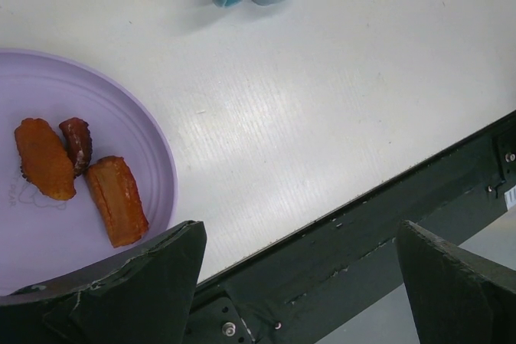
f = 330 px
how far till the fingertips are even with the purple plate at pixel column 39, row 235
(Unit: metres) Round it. roughly 0.06 metres
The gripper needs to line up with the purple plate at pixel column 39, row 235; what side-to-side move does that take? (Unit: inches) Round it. left: 8 inches
